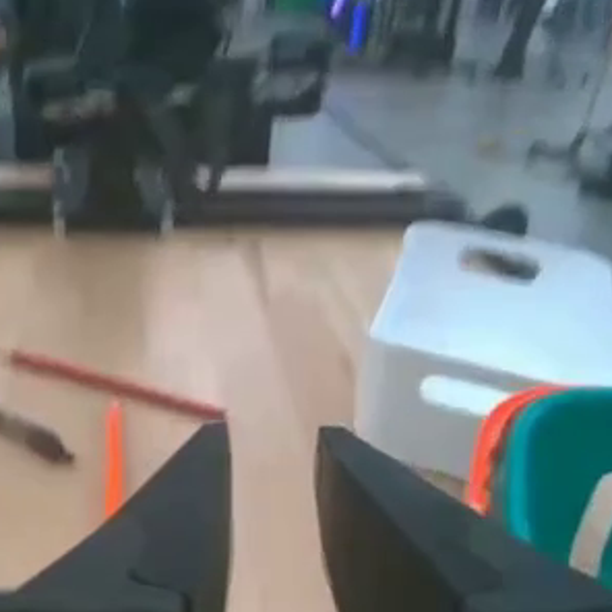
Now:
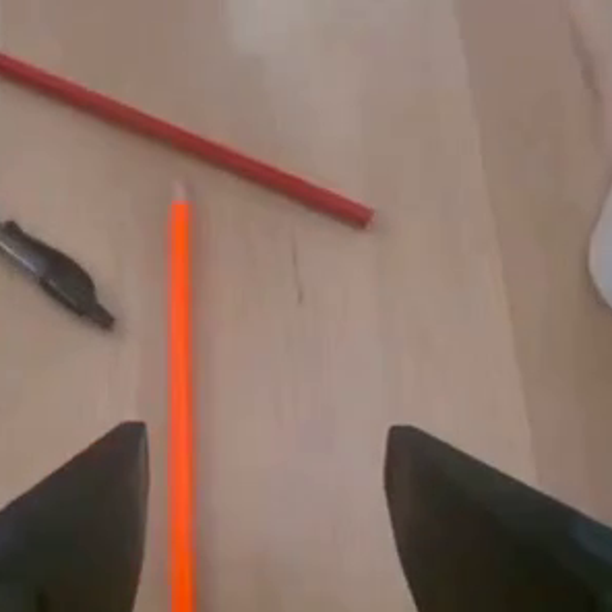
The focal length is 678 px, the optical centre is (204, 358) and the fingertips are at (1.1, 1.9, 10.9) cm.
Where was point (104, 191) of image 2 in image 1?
[70, 407]
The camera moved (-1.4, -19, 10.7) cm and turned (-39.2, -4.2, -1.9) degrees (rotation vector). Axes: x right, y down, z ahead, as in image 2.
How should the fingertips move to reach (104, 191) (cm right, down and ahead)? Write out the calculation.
In image 1: (70, 407)
Lens distortion: small
Corrected for the turn = (70, 407) rotated by (39.2, 4.2, 1.9) degrees = (107, -120)
Disparity in y = -120 - 191 = -311 px
Pixels from centre = -120 - 358 = -478 px
Depth = (focal length * move down - pixels from centre * move ahead) / disparity = (678 * (-19) - (-478) * 10.7) / (-311) = (-12882 - (-5114.6)) / (-311) = -7767.4 / (-311) = 25.0 cm
Right of the camera = (x - centre x) * depth / focal length = (104 - 204) * 25.0 / 678 = -3.7 cm
Down from the camera = (y - centre y) * depth / focal length = (191 - 358) * 25.0 / 678 = -6.2 cm
Offset = (right, down, depth) - fingertips = (-3.7, -6.2, 25.0) - (1.1, 1.9, 10.9) = (-4.8, -8.1, 14.1) cm
Would closing now pinch that exact spot? no
